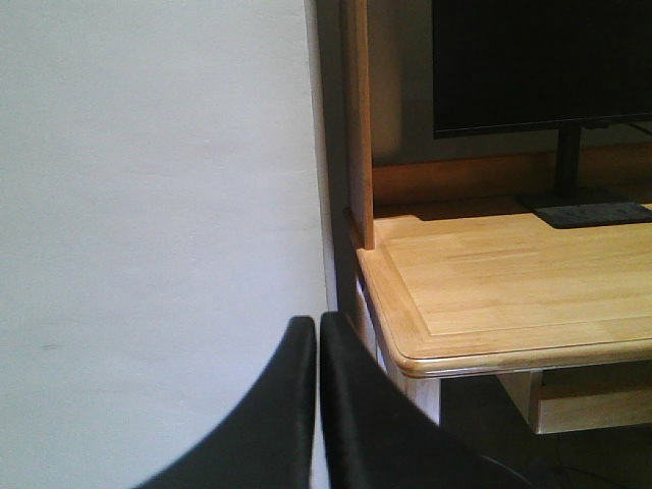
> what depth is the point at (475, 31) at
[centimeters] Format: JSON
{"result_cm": 75.8}
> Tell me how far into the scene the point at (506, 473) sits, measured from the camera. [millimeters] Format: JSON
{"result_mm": 64}
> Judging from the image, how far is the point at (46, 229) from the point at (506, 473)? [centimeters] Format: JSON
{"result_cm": 81.1}
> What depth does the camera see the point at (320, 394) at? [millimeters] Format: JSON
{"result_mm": 108}
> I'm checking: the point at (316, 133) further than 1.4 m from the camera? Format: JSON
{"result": false}
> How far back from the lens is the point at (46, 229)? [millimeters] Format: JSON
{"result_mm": 756}
